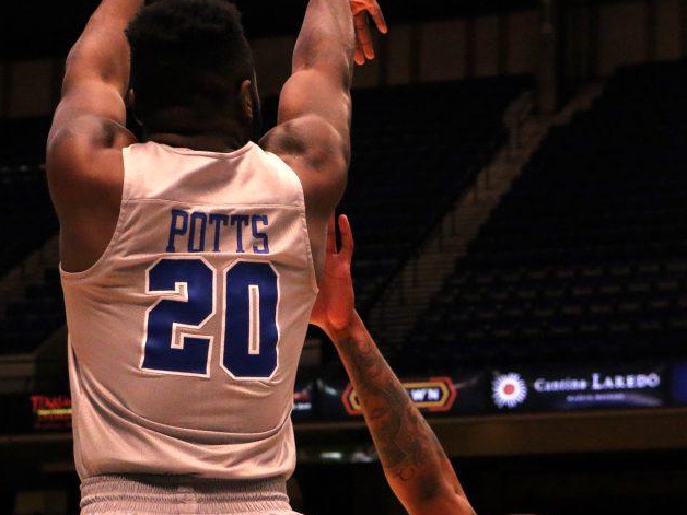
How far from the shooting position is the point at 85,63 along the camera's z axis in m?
2.63

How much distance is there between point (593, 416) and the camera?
18.9m

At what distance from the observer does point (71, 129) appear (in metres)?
2.46

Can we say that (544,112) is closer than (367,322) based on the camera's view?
No

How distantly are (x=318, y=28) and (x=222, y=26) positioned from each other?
1.29 ft

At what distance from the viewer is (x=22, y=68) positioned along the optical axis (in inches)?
1151

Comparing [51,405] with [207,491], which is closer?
[207,491]

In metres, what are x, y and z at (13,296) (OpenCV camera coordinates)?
(-4.39, 0.53, 23.63)

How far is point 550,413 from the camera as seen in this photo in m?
18.5

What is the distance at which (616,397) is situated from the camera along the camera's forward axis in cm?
1831

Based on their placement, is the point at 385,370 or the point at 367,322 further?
the point at 367,322

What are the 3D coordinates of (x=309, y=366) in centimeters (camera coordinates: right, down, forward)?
(-39, 123, 1988)

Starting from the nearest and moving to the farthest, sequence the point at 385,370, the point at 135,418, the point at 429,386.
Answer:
1. the point at 135,418
2. the point at 385,370
3. the point at 429,386

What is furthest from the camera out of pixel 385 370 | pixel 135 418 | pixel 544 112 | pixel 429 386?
pixel 544 112

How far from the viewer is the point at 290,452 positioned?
2.53m

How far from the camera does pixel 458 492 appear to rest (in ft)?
9.73

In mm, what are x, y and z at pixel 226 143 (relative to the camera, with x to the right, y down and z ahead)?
(-168, -164, 2555)

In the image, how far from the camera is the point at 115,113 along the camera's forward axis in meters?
2.56

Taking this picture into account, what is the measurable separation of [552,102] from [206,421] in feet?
76.4

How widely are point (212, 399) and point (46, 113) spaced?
2718 centimetres

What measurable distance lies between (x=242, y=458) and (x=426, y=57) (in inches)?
992

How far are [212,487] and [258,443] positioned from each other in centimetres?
9

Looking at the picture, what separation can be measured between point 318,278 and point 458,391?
1625cm
